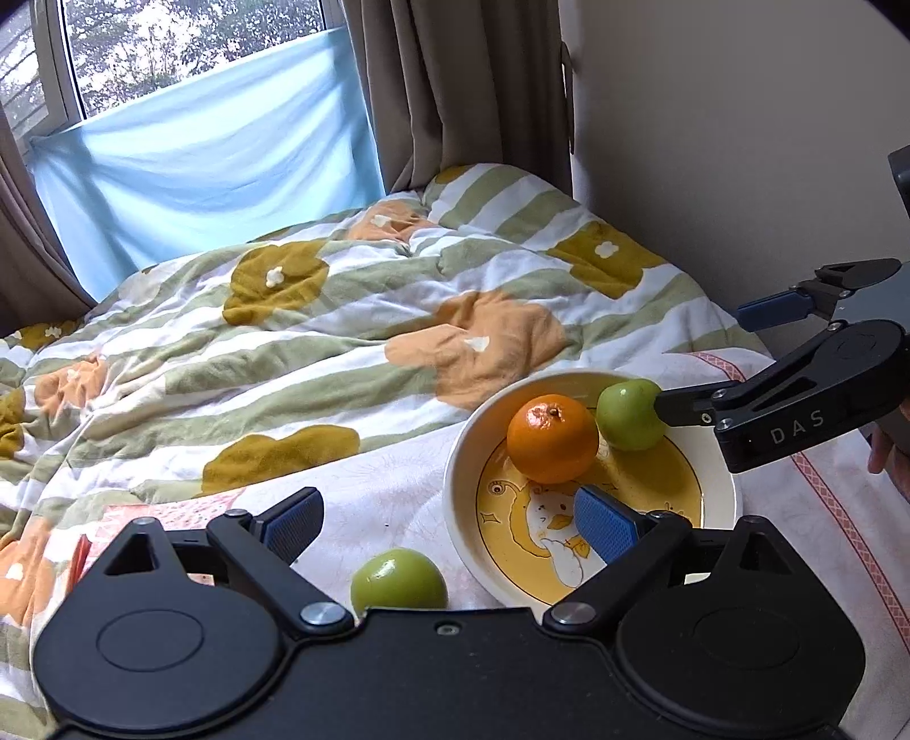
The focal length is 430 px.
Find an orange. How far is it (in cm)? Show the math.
Pixel: (551, 438)
Opposite edges: (521, 471), (585, 407)
Size in the image = √((585 - 521)² + (471 - 407)²) = 91 px
Real size ≈ 6.0 cm
Depth = focal length × real size / size in the image = 430 × 6.0 / 91 = 28.4 cm
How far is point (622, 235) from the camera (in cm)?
84.3
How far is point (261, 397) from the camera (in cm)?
65.2
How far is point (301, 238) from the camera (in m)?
1.026
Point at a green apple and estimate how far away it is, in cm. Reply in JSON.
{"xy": [630, 425], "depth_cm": 27.3}
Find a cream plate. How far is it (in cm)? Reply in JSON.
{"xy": [513, 533], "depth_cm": 26.7}
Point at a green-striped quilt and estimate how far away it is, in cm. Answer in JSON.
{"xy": [342, 335], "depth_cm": 73.7}
